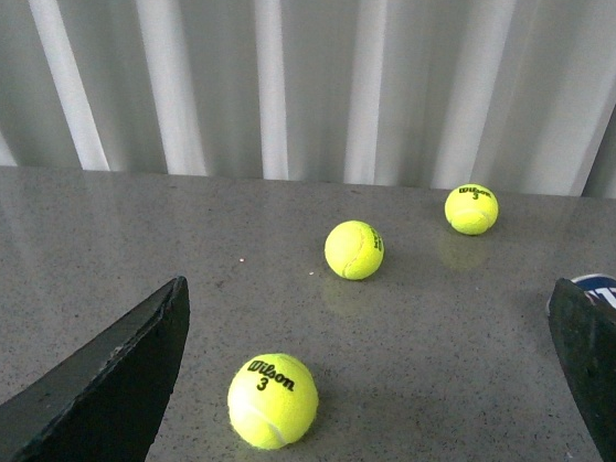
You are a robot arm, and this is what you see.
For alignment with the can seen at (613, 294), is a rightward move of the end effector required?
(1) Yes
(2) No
(1) Yes
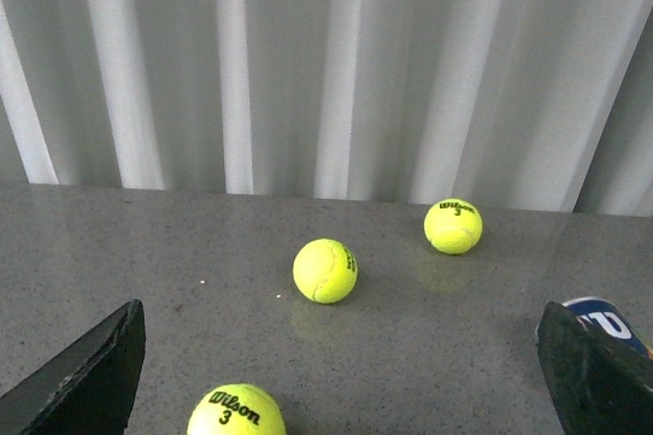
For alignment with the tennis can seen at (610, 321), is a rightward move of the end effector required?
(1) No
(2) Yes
(2) Yes
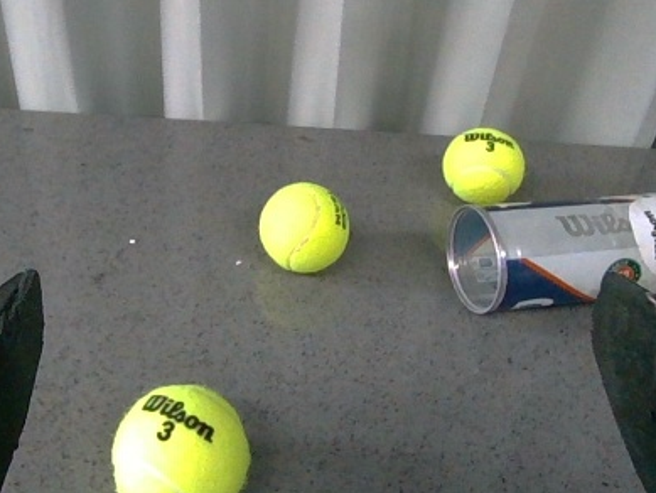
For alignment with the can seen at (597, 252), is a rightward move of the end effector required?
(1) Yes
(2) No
(1) Yes
